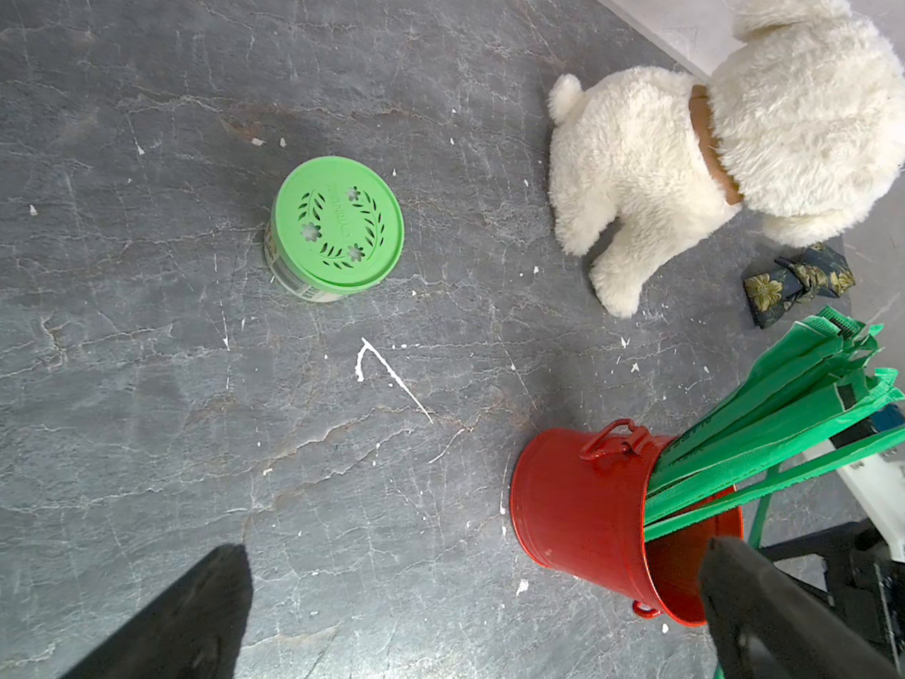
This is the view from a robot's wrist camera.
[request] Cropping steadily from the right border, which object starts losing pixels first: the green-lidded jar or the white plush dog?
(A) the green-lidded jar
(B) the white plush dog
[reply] (B)
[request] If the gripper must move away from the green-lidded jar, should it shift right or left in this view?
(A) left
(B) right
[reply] (B)
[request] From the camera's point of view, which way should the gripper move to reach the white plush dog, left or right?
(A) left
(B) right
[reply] (B)
